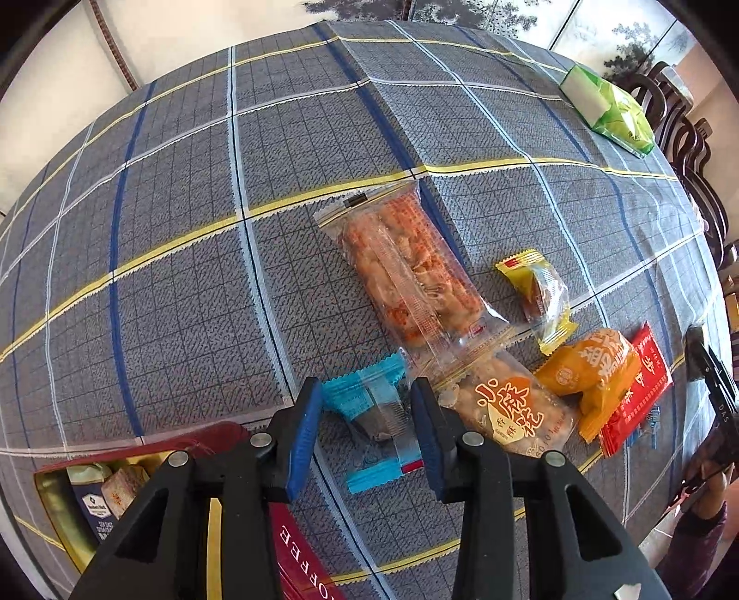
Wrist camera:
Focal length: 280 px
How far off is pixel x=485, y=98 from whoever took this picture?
Approximately 19.0 centimetres.
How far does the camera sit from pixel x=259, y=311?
It's about 13.7 centimetres away.
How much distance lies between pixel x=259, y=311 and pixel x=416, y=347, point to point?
The distance is about 7.9 centimetres.
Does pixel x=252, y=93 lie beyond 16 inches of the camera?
no
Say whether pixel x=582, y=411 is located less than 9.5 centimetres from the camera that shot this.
no
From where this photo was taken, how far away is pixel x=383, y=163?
Approximately 16.2 centimetres.
